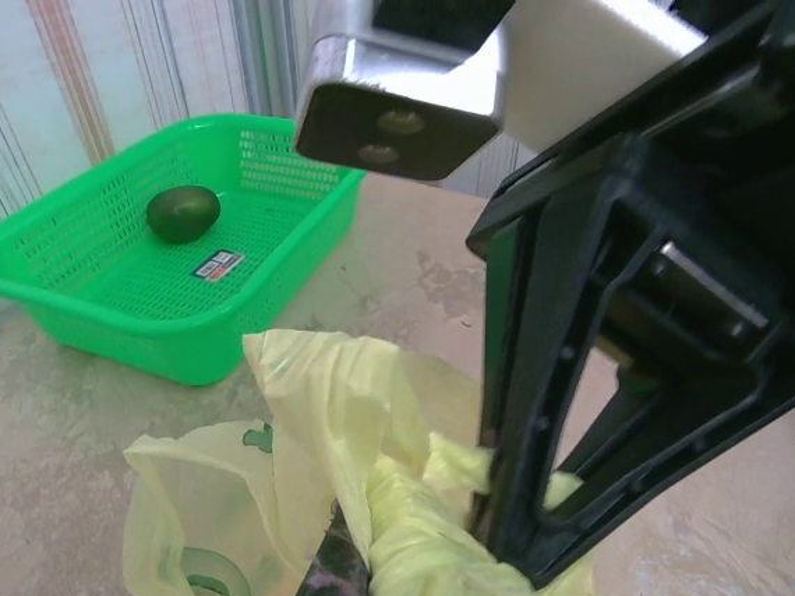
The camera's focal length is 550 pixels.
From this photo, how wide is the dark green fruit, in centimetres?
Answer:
approximately 7.5 cm
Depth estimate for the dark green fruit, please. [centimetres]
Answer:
approximately 58.4 cm
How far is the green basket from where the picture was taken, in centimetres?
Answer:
approximately 55.2 cm
